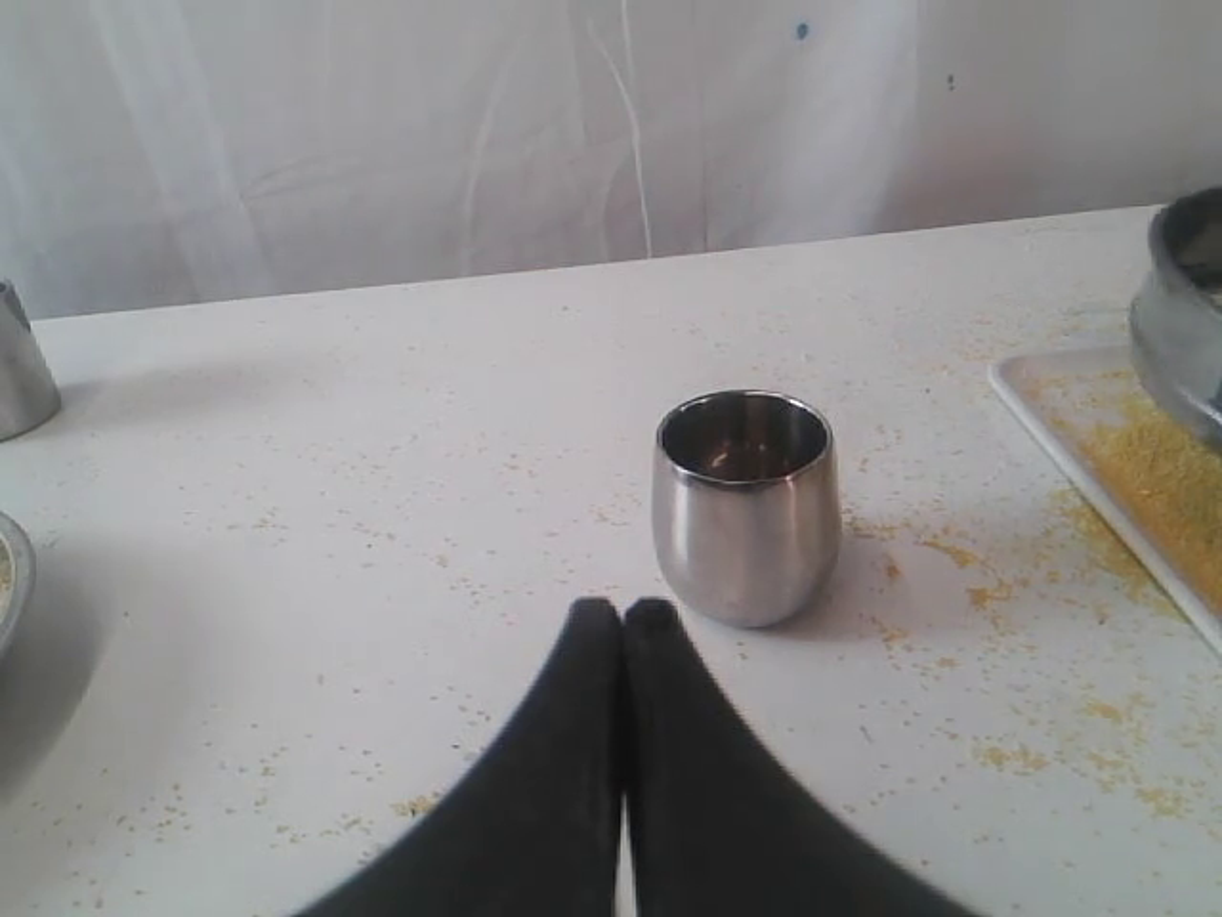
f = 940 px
[request] Camera-frame coordinates of the small steel cup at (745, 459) (x forward, y right, z down), in metres?
[reply] 0.391, 0.057, 0.018
